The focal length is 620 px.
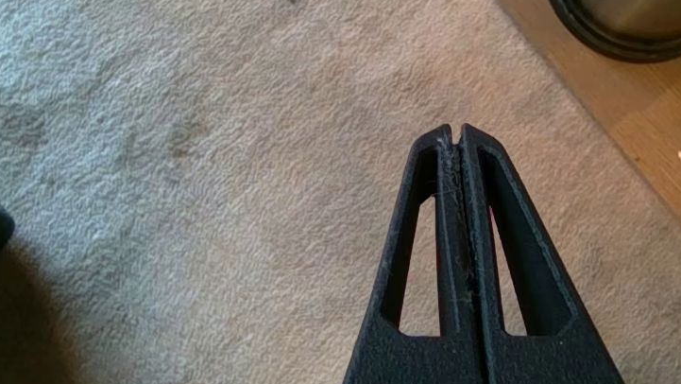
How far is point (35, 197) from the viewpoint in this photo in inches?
27.79

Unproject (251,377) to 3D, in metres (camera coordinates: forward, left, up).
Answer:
(0.663, 0.090, -0.194)

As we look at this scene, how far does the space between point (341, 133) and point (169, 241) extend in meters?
0.218

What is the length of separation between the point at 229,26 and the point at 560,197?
1.372ft

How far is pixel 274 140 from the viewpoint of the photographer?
69.5 cm

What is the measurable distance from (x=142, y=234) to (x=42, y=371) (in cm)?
17.2

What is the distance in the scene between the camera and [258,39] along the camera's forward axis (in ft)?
2.332

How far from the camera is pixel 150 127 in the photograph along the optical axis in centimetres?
70.6

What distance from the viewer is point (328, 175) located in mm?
686

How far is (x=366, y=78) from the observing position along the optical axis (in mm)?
697

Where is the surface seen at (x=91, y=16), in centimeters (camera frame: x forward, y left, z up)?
(72.8, 27.9, 19.8)

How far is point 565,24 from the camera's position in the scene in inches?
27.25

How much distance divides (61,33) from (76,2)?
0.040m

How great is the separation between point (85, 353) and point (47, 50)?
336mm

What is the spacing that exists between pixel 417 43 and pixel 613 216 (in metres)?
0.293

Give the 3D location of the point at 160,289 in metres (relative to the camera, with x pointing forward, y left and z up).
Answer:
(0.682, 0.188, -0.104)

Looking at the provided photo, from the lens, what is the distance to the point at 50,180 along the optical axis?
706 mm

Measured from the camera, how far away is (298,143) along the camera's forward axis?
0.693 metres
